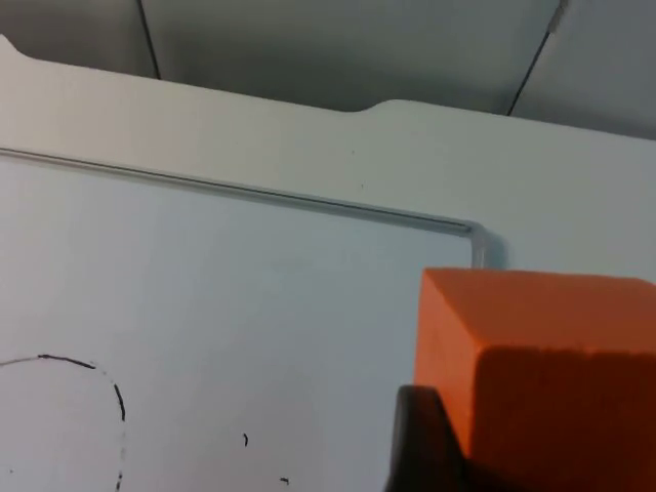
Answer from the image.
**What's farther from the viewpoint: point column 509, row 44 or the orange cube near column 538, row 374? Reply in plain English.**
Between point column 509, row 44 and the orange cube near column 538, row 374, the one lying at greater depth is point column 509, row 44.

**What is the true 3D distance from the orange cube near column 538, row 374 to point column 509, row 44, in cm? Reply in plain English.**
Between the orange cube near column 538, row 374 and point column 509, row 44, the distance is 57.6 cm.

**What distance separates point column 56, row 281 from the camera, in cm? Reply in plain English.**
The distance between the lens and point column 56, row 281 is 52.5 cm.

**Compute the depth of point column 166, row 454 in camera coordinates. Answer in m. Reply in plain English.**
The z-distance from the camera to point column 166, row 454 is 0.466 m.

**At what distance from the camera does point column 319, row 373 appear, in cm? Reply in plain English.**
Point column 319, row 373 sits 50.2 cm from the camera.

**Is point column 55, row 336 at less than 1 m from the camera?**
Yes

